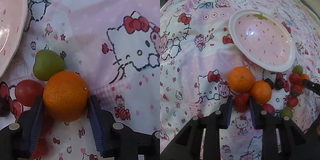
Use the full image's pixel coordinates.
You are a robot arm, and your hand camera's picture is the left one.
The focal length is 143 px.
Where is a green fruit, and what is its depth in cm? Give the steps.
Location: (47, 64)
Endpoints: (33, 72), (59, 55)
Apparent span = sqrt((59 - 33)^2 + (72 - 55)^2) = 31 px
Actual span ≈ 3.1 cm
Distance = focal length * actual span / apparent span = 143 * 3.1 / 31 = 14.3 cm
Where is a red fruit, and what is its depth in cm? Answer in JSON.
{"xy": [28, 92], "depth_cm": 13.7}
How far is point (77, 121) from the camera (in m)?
0.130
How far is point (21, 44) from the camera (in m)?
0.172
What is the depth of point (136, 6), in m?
0.113
